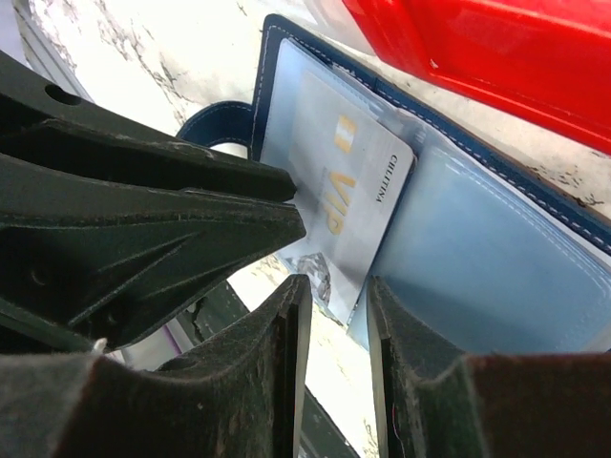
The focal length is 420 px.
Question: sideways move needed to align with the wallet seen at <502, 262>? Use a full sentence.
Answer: The left/right displacement of the wallet seen at <502, 262> relative to the tool tip is 4.6 cm to the right.

